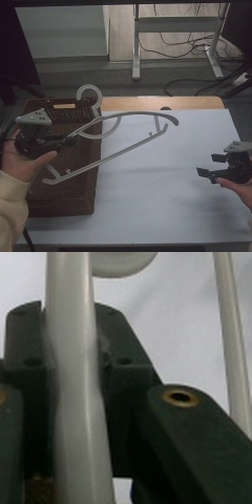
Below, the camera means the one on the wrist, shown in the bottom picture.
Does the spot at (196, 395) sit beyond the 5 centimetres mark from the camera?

Yes

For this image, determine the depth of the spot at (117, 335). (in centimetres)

About 10.4 centimetres

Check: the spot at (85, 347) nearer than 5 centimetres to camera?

No

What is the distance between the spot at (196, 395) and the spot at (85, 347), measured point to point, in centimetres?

About 2.6 centimetres

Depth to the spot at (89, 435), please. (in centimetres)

About 8.5 centimetres

